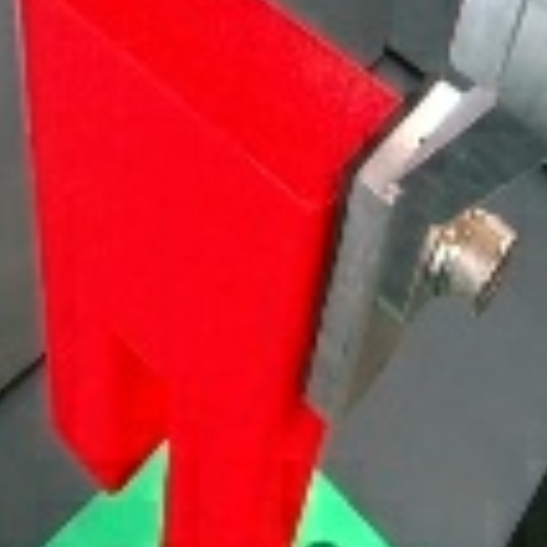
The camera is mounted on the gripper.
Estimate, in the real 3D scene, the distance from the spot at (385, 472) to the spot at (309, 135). About 14.3 inches apart.
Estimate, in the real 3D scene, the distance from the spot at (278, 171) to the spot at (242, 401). About 1.5 inches apart.
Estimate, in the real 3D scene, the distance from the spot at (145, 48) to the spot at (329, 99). About 1.2 inches apart.
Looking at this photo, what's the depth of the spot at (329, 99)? Its depth is about 5.0 inches.
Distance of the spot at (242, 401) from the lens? Looks like 5.7 inches.
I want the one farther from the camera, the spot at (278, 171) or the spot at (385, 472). The spot at (385, 472), I'd say.
